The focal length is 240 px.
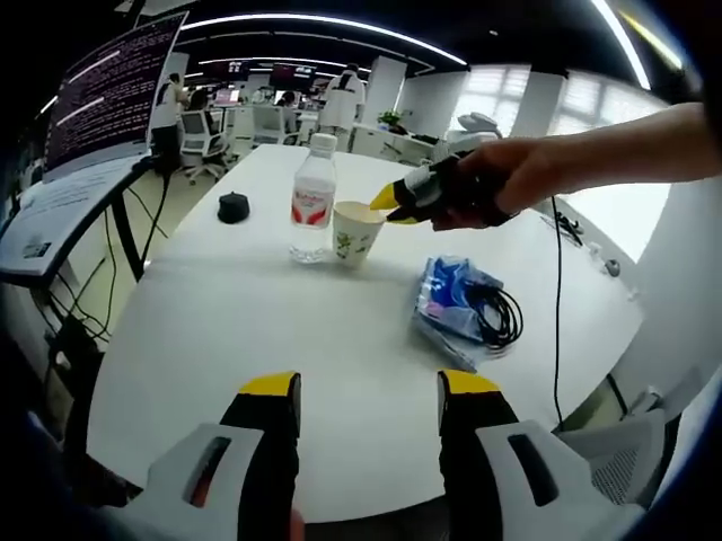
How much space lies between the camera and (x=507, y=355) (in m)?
0.283

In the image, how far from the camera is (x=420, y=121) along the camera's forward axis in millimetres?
5035

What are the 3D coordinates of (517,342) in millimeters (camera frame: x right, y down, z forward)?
(233, 115, 310)

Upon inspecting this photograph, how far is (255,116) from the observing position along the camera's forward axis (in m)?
2.110

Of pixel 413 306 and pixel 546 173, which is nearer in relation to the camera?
pixel 546 173

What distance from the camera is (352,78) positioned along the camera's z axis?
2.081 metres

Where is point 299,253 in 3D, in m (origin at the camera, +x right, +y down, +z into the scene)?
(-0.098, -0.023, 0.327)

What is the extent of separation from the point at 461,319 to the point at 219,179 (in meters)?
2.918

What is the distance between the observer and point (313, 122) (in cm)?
249.9

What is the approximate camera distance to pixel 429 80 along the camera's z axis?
469.3cm

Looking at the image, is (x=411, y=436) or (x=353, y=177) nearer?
(x=411, y=436)

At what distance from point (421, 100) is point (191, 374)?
6.803 m

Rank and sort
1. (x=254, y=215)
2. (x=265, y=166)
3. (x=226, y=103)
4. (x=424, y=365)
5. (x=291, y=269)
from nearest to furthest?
(x=424, y=365)
(x=291, y=269)
(x=254, y=215)
(x=265, y=166)
(x=226, y=103)

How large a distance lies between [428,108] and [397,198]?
6.066 meters

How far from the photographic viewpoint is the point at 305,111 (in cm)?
265.0

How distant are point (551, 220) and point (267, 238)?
1.933 meters

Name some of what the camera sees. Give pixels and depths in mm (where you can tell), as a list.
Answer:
- black coiled cable [502,315]
- paper cup [352,232]: 313 mm
- blue snack bag [446,303]

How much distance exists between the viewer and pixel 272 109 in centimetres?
203.0
